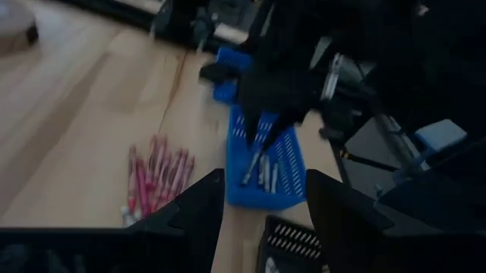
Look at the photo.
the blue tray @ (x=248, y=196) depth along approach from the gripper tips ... 168 millimetres
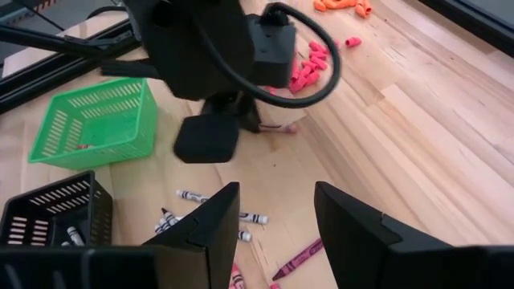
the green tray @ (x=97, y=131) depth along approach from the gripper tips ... 289 millimetres
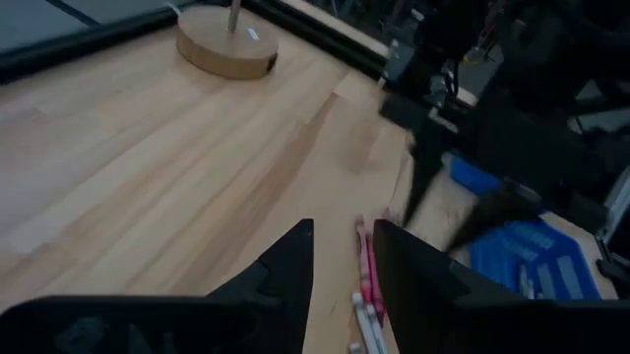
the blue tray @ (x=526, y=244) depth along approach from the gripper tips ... 235 millimetres
